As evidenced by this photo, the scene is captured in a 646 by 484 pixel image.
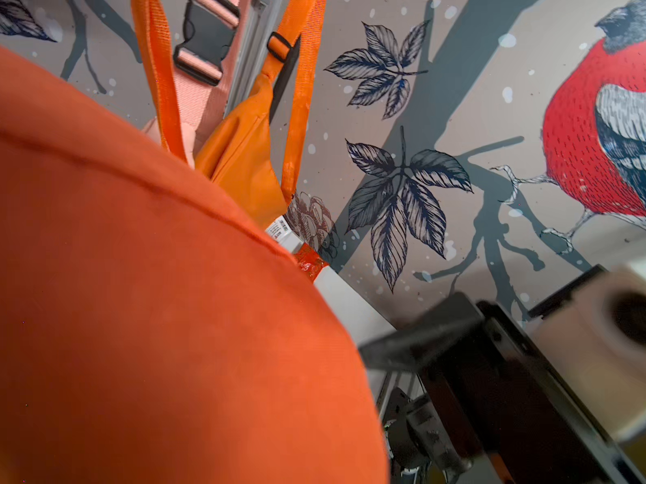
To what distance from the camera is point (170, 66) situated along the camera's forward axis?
19.0 centimetres

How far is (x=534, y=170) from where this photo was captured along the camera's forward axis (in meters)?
0.512

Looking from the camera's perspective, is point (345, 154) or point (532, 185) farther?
point (345, 154)

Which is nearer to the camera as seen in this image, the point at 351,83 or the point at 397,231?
the point at 351,83

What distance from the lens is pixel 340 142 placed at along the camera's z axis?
65.7 cm

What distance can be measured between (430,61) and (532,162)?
250 millimetres

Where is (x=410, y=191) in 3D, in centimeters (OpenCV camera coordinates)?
(19.0, -10.5, 61.9)

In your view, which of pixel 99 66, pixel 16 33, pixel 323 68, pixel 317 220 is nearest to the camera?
pixel 16 33

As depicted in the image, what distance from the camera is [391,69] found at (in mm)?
555

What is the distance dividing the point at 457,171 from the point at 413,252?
0.642 feet

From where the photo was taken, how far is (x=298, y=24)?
32.2 cm

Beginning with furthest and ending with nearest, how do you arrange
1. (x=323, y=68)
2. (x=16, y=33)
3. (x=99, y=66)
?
(x=323, y=68), (x=99, y=66), (x=16, y=33)

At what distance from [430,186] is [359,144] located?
17.9 cm

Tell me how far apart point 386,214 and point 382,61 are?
30.1 centimetres

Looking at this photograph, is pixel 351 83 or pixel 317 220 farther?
pixel 317 220

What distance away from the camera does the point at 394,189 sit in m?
0.633

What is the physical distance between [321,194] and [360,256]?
0.616 ft

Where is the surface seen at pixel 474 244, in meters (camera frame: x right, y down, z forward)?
(0.315, 0.003, 0.598)

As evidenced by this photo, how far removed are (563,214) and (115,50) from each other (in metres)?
0.866

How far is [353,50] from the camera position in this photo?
22.84 inches

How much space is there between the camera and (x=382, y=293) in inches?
29.53

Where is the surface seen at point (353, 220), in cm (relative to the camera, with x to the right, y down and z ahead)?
(7.7, -5.2, 71.4)

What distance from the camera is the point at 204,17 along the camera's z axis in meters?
0.219
